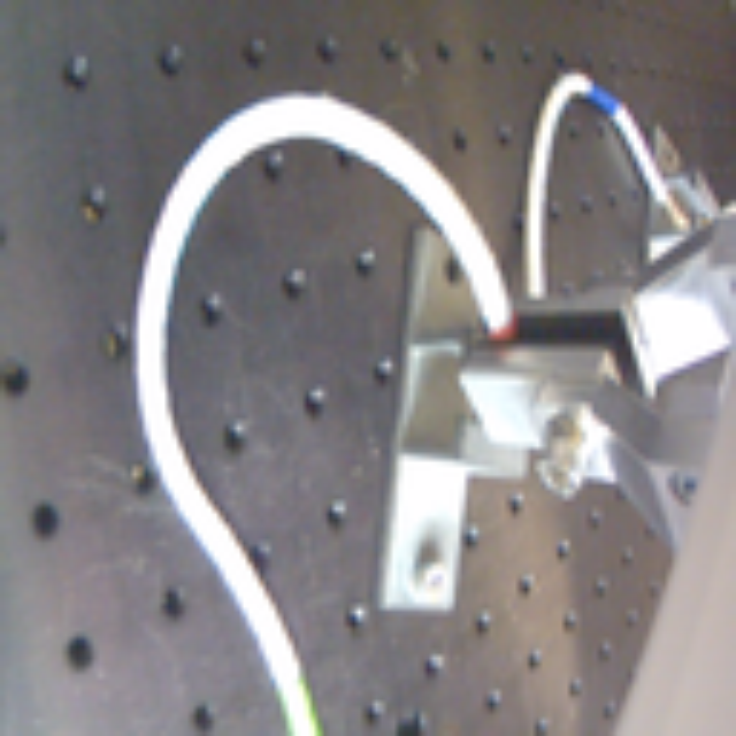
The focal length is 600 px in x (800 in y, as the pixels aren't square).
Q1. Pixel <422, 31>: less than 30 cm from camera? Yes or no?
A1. Yes

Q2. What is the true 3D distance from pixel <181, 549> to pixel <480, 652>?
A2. Around 11.5 cm

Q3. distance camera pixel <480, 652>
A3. Around 20.4 cm

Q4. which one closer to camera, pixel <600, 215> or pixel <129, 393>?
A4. Pixel <129, 393>

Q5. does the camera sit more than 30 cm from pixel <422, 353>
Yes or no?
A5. No

